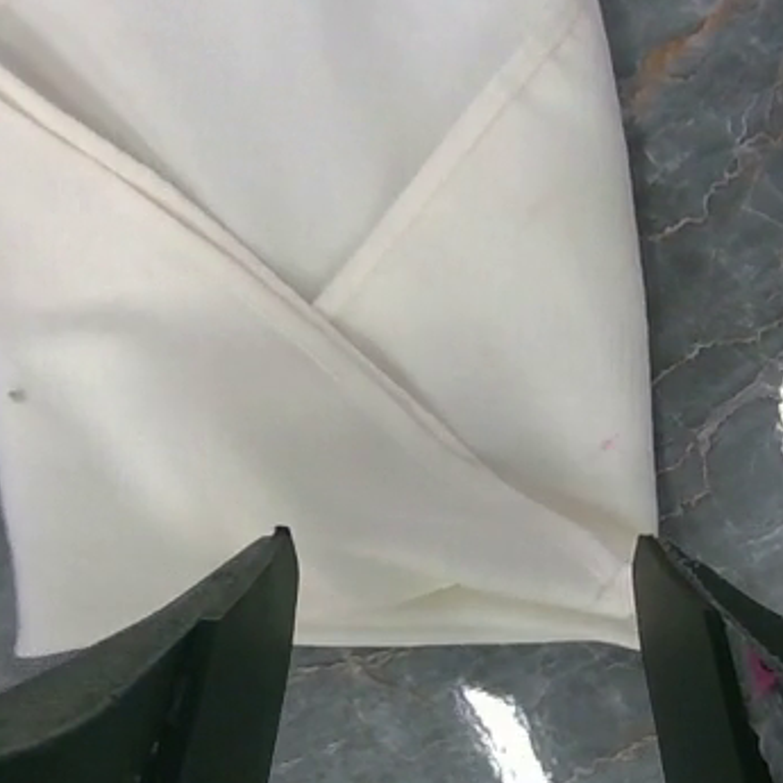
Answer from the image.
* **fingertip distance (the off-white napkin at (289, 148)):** 0.197 meters
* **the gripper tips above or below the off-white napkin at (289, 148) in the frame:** below
